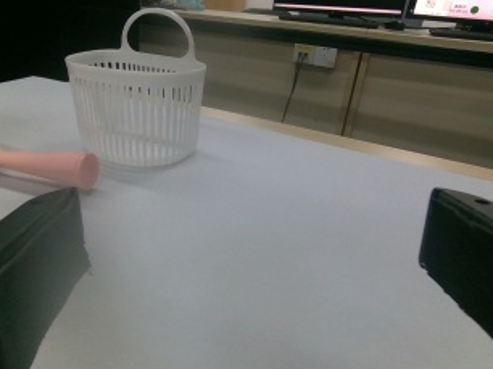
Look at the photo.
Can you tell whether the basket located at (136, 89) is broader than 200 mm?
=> No
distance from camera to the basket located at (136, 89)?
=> 11.9 in
